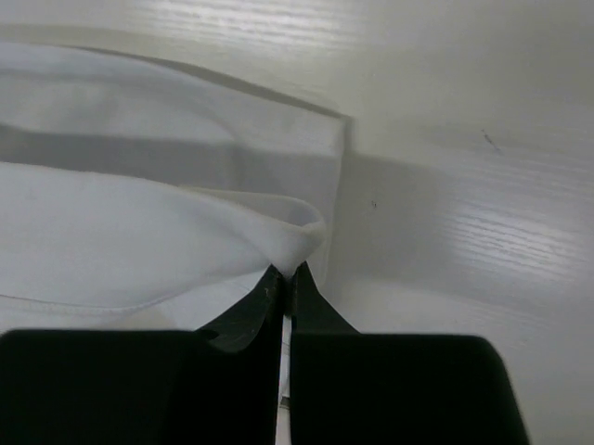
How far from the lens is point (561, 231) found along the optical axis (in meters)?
0.20

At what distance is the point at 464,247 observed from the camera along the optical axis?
220mm

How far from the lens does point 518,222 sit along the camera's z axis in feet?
0.68

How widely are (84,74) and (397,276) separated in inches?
9.09

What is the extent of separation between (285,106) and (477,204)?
0.404ft

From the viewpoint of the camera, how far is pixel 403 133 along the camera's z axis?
7.86 inches

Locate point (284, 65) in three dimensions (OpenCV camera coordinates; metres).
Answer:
(-0.011, -0.084, 0.197)

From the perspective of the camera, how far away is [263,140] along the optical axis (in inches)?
8.42

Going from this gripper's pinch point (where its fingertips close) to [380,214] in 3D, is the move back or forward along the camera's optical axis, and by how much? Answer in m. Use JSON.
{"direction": "forward", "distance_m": 0.074}

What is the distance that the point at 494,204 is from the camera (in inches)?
8.11

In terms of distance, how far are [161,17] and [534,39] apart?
192mm

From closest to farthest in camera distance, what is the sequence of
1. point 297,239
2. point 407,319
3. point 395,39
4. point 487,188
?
point 297,239
point 395,39
point 487,188
point 407,319

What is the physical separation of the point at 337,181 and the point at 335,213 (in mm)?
22

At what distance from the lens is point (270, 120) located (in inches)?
8.21

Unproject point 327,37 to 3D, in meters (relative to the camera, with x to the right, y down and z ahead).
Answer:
(0.011, -0.094, 0.187)

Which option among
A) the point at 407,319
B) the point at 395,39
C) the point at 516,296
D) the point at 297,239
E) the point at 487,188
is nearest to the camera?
the point at 297,239

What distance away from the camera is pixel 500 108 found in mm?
185

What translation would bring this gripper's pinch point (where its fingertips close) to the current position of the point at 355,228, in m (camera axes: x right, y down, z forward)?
(0.038, -0.014, 0.081)

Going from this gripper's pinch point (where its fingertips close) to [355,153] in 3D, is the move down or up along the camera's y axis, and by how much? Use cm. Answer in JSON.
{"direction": "up", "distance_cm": 5.7}

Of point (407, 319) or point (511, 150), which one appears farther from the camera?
point (407, 319)

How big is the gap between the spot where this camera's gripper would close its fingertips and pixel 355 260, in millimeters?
99

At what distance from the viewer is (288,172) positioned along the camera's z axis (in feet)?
0.72

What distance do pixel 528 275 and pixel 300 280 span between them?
172mm

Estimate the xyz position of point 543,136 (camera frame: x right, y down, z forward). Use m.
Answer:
(0.123, -0.043, 0.186)

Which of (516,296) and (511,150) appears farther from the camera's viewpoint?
(516,296)

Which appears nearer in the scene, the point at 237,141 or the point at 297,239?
the point at 297,239

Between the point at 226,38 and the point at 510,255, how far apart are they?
206 millimetres
